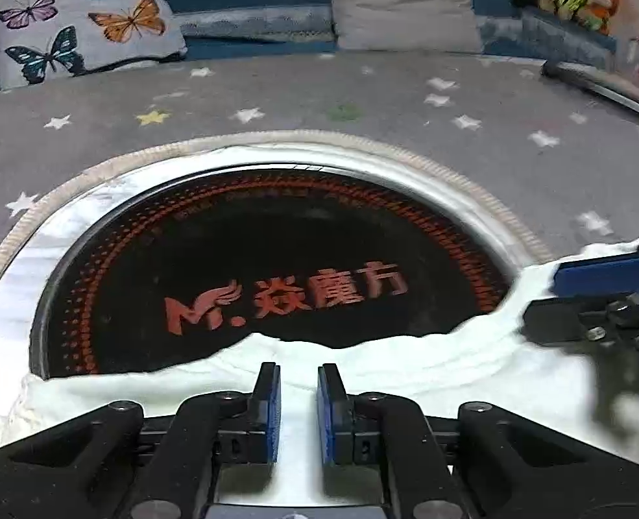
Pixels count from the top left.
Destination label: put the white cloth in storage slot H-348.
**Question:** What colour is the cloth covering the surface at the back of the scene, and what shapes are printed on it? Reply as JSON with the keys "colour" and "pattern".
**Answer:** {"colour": "grey", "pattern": "stars"}

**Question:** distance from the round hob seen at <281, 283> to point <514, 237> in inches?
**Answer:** About 5.4 inches

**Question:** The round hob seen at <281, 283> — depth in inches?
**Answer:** About 8.9 inches

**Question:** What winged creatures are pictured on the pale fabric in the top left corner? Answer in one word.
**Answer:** Butterflies

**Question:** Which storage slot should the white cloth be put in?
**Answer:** Slot H-348

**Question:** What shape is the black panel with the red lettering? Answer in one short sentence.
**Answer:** The black panel is round.

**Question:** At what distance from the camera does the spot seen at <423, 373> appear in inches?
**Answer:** About 7.0 inches

